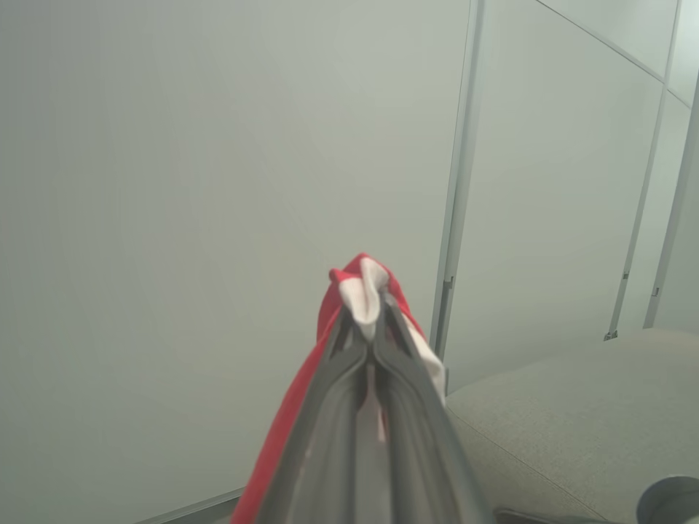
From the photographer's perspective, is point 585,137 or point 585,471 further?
point 585,137

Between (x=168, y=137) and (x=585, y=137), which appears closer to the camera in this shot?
(x=168, y=137)

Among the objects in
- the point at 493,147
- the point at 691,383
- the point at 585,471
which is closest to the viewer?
the point at 585,471

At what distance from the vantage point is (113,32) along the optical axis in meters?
0.501

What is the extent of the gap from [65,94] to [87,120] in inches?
1.50

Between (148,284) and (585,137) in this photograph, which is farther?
(585,137)

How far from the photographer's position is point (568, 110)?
1038 mm

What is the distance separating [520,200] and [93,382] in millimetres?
1084

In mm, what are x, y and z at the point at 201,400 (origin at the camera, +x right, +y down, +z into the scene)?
(-271, 257, 662)

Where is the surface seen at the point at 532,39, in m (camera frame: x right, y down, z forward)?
(0.481, -0.585, 0.903)

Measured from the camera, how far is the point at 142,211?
0.564 metres

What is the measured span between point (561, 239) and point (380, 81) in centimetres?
86.0

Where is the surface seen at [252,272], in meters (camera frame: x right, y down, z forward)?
(-0.175, 0.020, 0.669)

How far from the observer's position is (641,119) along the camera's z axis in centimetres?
127.9

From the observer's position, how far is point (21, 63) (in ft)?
1.514

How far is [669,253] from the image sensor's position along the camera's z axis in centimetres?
128.9

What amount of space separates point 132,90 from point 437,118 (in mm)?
593

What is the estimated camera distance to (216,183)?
609mm

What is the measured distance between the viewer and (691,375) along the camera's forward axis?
26.13 inches

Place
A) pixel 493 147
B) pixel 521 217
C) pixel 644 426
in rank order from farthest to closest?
1. pixel 521 217
2. pixel 493 147
3. pixel 644 426

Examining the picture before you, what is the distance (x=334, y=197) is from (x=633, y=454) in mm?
647

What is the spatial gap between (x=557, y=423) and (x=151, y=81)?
0.804 meters

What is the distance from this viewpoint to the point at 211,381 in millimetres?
666
